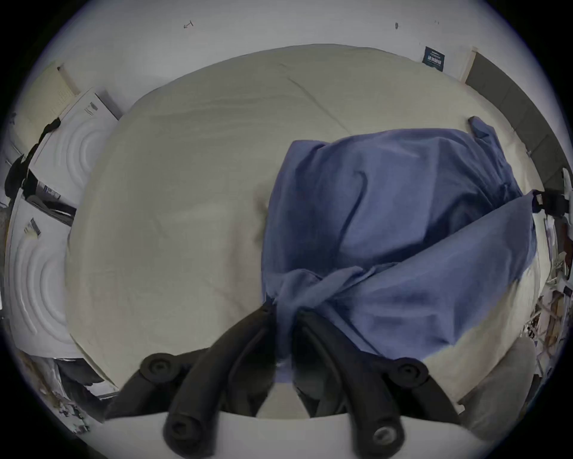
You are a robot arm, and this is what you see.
Query: Does the surface at x=315, y=191 or the surface at x=277, y=128 sit farther from the camera?
Result: The surface at x=277, y=128.
Query: Estimate depth: the surface at x=250, y=258.
Result: 15.2 centimetres.
Query: Depth of the surface at x=245, y=119 from the viewer?
Result: 21.7 centimetres.
Query: Give the 3D distance separating the surface at x=277, y=128 and the surface at x=292, y=328.
Result: 22.3 centimetres.
Query: Between the surface at x=315, y=191 and the surface at x=245, y=119, how far is it?
Result: 17.1 centimetres.
